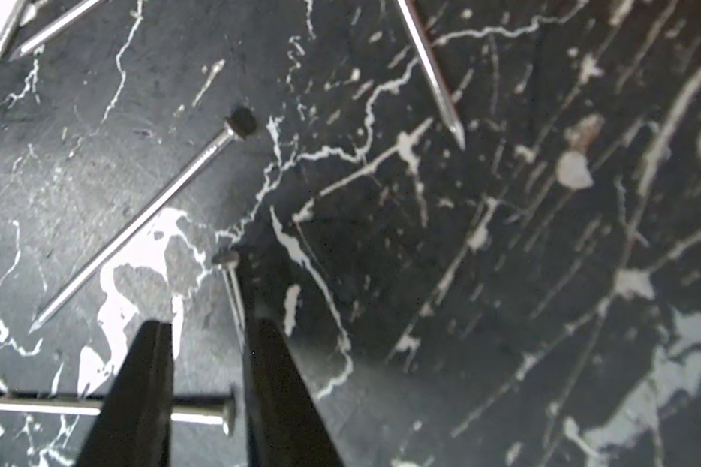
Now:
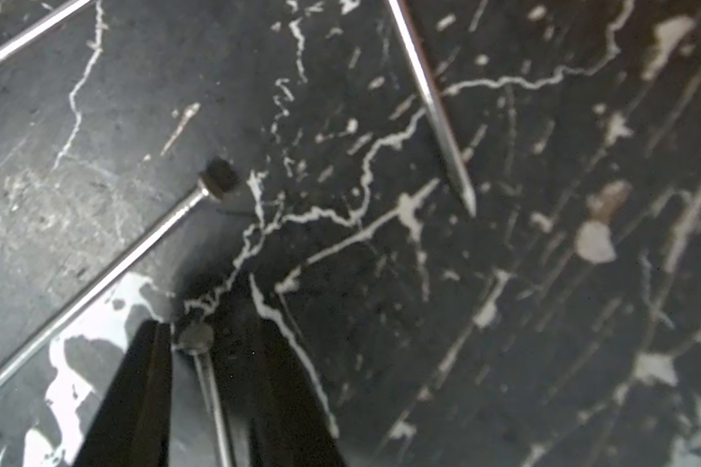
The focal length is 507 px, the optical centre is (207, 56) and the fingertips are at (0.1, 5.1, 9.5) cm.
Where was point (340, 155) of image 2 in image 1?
[346, 100]
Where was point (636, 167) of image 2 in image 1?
[608, 102]
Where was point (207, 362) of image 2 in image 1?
[234, 284]
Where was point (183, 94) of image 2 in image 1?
[211, 53]
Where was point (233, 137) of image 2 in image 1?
[254, 88]
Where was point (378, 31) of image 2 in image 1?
out of view
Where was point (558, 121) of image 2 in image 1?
[536, 64]
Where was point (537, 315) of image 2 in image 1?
[524, 237]
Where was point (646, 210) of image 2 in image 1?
[619, 140]
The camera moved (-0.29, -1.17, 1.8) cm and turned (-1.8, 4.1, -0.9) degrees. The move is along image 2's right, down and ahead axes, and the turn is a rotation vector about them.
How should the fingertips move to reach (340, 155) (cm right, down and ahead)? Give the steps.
In image 1: (346, 100)
Lens distortion: small
Corrected for the turn = (346, 100) rotated by (1.8, -4.1, 0.9) degrees = (307, 85)
Disparity in y = 85 − 155 = -70 px
Pixels from centre = 85 − 56 = 29 px
Depth = (focal length × move down − pixels from centre × move ahead) ÷ disparity = (507 × (-1.17) − 29 × 1.8) ÷ (-70) = (-593.19 − 52.2) ÷ (-70) = -645.39 ÷ (-70) = 9.2 cm
Right of the camera = (x − centre x) × depth ÷ focal length = (340 − 207) × 9.2 ÷ 507 = 2.4 cm
Down from the camera = (y − centre y) × depth ÷ focal length = (155 − 56) × 9.2 ÷ 507 = 1.8 cm
Offset = (right, down, depth) − fingertips = (2.4, 1.8, 9.2) − (0.1, 5.1, 9.5) = (2.3, -3.3, -0.3) cm
Between the fingers? no
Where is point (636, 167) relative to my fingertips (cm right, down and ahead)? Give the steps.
In image 1: (608, 102)
Lens distortion: small
Corrected for the turn = (608, 102) rotated by (1.8, -4.1, 0.9) degrees = (551, 90)
Disparity in x = 551 − 636 = -85 px
Pixels from centre = 551 − 207 = 344 px
Depth = (focal length × move right − pixels from centre × move ahead) ÷ disparity = (507 × (-0.29) − 344 × 1.8) ÷ (-85) = (-147.03 − 619.2) ÷ (-85) = -766.23 ÷ (-85) = 9.0 cm
Right of the camera ≈ 7.7 cm
Down from the camera ≈ 1.8 cm
Offset = (right, down, depth) − fingertips = (7.7, 1.8, 9.0) − (0.1, 5.1, 9.5) = (7.6, -3.3, -0.5) cm
Between the fingers? no
